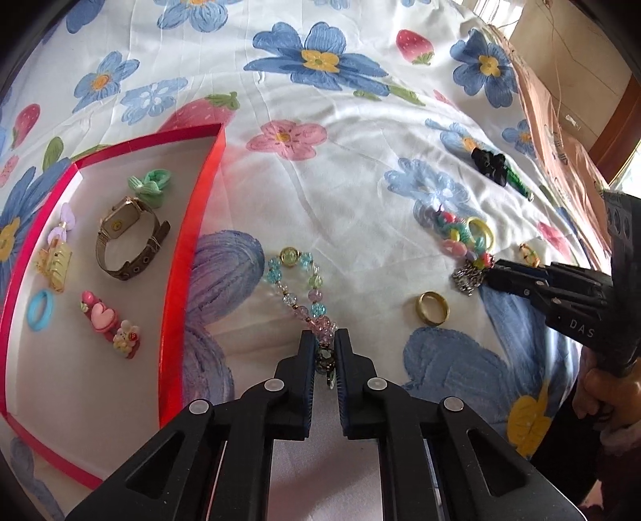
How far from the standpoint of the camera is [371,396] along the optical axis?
7.4 centimetres

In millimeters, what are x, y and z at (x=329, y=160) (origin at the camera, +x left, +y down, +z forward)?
(-5, -107, 214)

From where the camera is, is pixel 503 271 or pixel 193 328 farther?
pixel 503 271

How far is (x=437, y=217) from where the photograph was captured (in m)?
0.20

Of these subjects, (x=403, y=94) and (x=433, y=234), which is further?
(x=403, y=94)

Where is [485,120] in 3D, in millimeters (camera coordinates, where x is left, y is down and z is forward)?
(-444, -425, 474)

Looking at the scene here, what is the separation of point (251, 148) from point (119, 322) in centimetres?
18.9

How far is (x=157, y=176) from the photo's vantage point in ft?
0.55

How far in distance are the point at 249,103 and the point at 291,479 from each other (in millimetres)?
354

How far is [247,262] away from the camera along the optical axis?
0.478ft

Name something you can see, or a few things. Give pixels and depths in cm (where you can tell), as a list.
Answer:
- red tray [188,256]: 13.0 cm
- wristwatch [123,236]: 14.4 cm
- green bow hair tie [150,186]
- flowered bedsheet [360,168]: 21.5 cm
- blue ring [40,310]
- beaded bracelet [299,280]

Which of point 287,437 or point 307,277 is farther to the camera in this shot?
point 307,277

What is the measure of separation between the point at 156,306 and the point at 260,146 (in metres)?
0.17

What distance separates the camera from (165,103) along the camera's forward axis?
9.41 inches

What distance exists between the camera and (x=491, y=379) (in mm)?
119

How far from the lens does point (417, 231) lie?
0.613 ft

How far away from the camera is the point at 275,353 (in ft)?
0.39

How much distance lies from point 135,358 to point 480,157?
415mm
